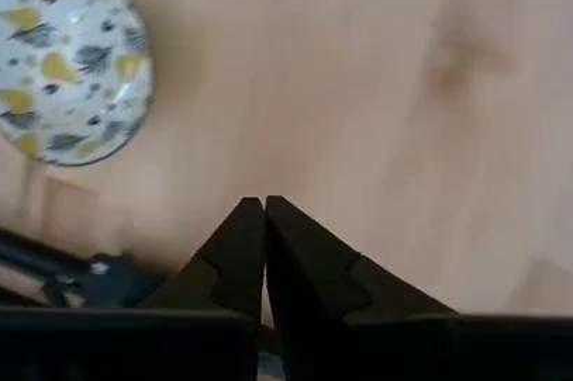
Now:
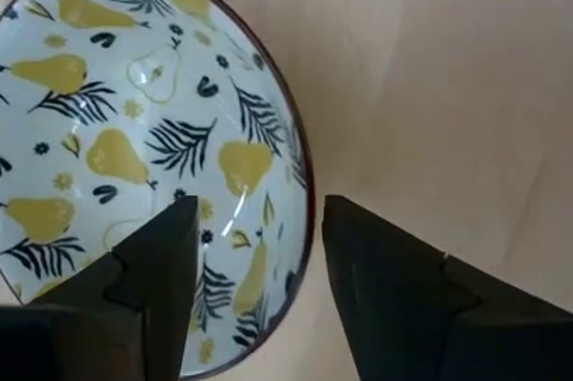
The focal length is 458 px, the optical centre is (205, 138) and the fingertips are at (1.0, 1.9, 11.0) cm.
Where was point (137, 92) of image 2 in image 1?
[68, 29]
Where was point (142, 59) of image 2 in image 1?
[71, 11]
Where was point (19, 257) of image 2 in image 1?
[7, 118]
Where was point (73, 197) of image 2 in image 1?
[32, 91]
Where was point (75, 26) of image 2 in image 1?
out of view
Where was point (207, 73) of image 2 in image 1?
[107, 19]
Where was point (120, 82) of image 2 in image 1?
[58, 23]
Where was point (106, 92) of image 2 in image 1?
[51, 29]
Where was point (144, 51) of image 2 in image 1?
[71, 6]
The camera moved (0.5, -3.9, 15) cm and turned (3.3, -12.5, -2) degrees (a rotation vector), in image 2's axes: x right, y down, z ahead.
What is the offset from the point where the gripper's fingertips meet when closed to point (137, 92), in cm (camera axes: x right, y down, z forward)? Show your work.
Same point in image 1: (68, 29)
Lens distortion: small
Without the rotation = (68, 29) rotated by (-3.3, 12.5, 2) degrees = (176, 57)
Shift in x = 176 - 137 = 39 px
Pixels from centre = 176 - 205 = -29 px
Depth = (focal length * move right - pixels from centre * move ahead) / shift = (458 * 0.5 - (-29) * 15) / 39 = (229 - (-435)) / 39 = 664 / 39 = 17.0 cm
Right of the camera = (x - centre x) * depth / focal length = (137 - 205) * 17.0 / 458 = -2.5 cm
Down from the camera = (y - centre y) * depth / focal length = (92 - 138) * 17.0 / 458 = -1.7 cm
Offset = (right, down, depth) - fingertips = (-2.5, -1.7, 17.0) - (1.0, 1.9, 11.0) = (-3.5, -3.6, 6.0) cm
Between the fingers? no
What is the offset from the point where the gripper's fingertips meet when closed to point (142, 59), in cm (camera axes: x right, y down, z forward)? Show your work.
Same point in image 1: (71, 11)
Lens distortion: small
Without the rotation = (71, 11) rotated by (-3.3, 12.5, 2) degrees = (179, 41)
Shift in x = 179 - 142 = 37 px
Pixels from centre = 179 - 205 = -26 px
Depth = (focal length * move right - pixels from centre * move ahead) / shift = (458 * 0.5 - (-26) * 15) / 37 = (229 - (-390)) / 37 = 619 / 37 = 16.7 cm
Right of the camera = (x - centre x) * depth / focal length = (142 - 205) * 16.7 / 458 = -2.3 cm
Down from the camera = (y - centre y) * depth / focal length = (59 - 138) * 16.7 / 458 = -2.9 cm
Offset = (right, down, depth) - fingertips = (-2.3, -2.9, 16.7) - (1.0, 1.9, 11.0) = (-3.3, -4.8, 5.7) cm
Between the fingers? no
